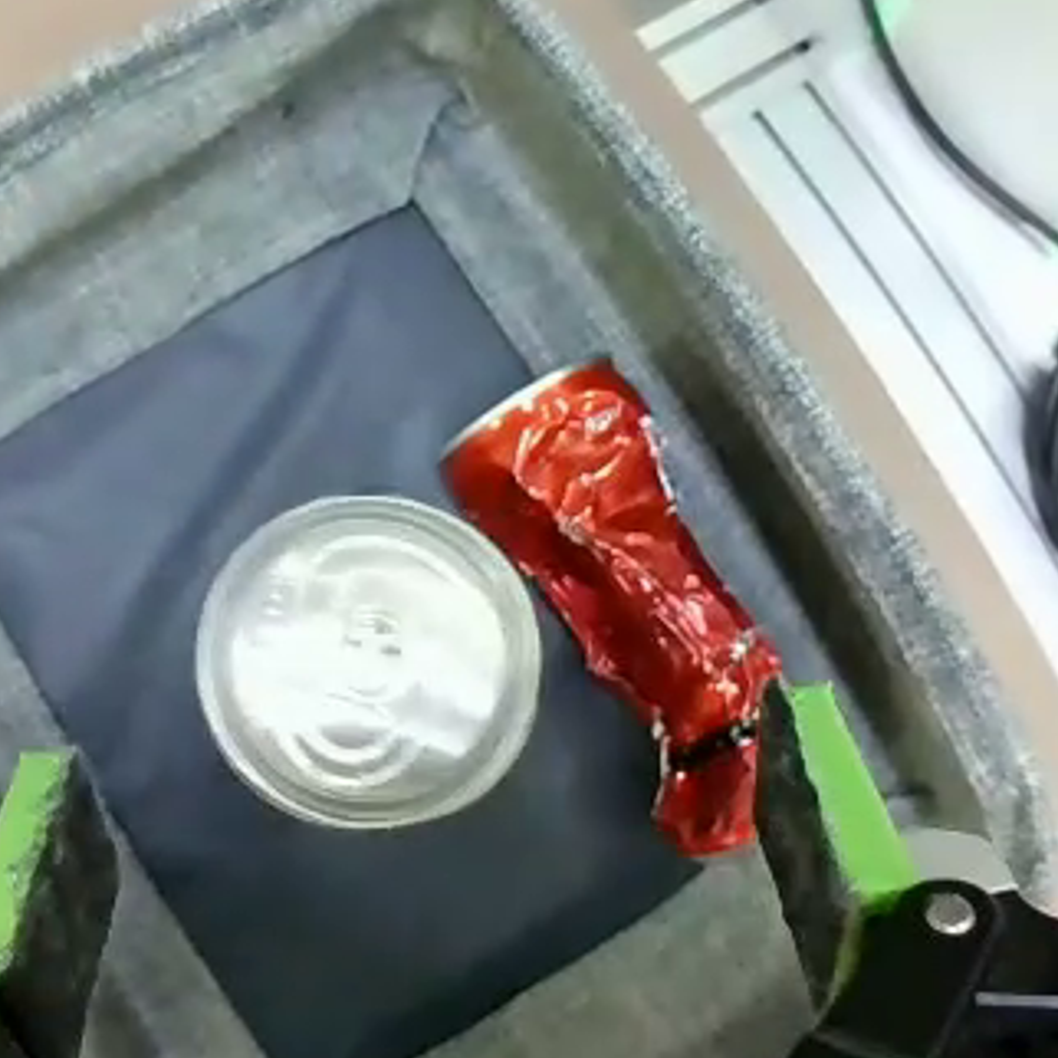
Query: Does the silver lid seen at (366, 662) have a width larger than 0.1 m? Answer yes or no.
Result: No
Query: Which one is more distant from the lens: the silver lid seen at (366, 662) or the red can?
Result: red can
